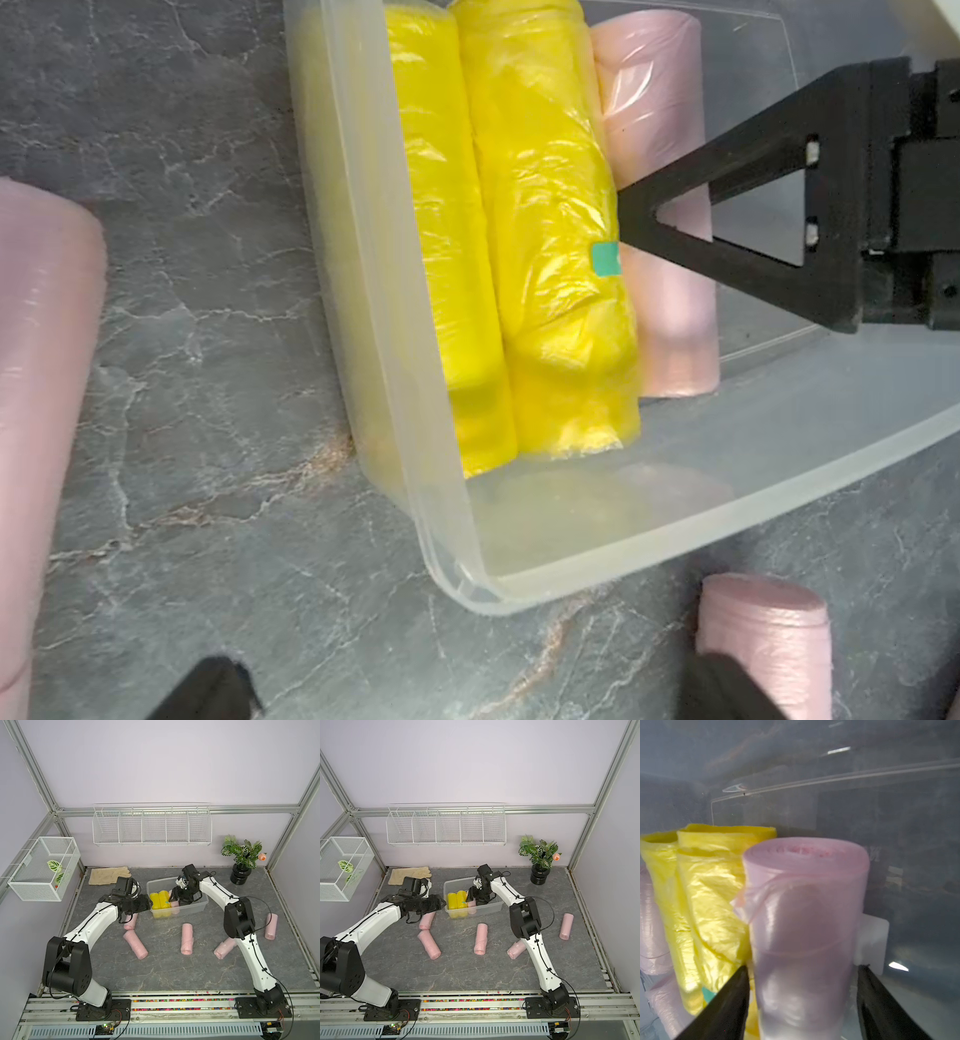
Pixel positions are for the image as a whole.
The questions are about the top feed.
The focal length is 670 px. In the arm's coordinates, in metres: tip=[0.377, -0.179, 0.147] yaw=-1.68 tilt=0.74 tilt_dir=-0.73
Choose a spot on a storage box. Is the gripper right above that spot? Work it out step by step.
Storage box: pixel (734, 509)
Where the gripper would land: (253, 527)
Gap right in the picture ≈ 0.106 m
Gap up in the picture ≈ 0.010 m
Picture right, in the arm's axes = (cos(yaw), sin(yaw)) = (cos(-1.68), sin(-1.68)) = (-0.109, -0.994)
Picture up, in the arm's axes = (-sin(yaw), cos(yaw)) = (0.994, -0.109)
Move = gap right × picture right + gap up × picture up = 0.106 × (-0.109, -0.994) + 0.010 × (0.994, -0.109) = (-0.002, -0.106) m
Goal = tip + move = (0.377, -0.179) + (-0.002, -0.106) = (0.375, -0.285) m
Length of the move = √((-0.002)² + (-0.106)²) = 0.106 m
Lined up (within 0.02 m)? 0.106 ≥ 0.02, so no
